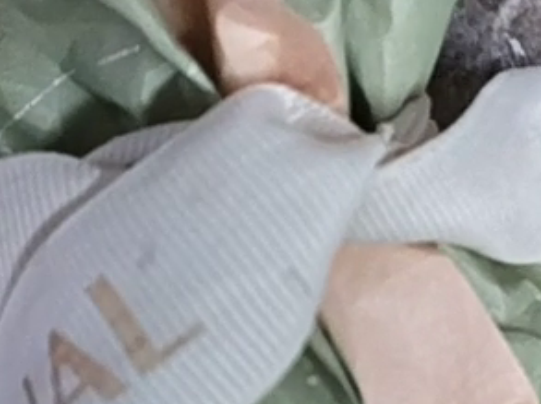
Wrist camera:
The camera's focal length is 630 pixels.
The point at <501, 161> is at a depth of 8cm.
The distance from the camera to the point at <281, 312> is 7cm.
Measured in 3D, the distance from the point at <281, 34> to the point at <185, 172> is 2cm.
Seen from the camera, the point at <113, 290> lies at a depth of 7cm.
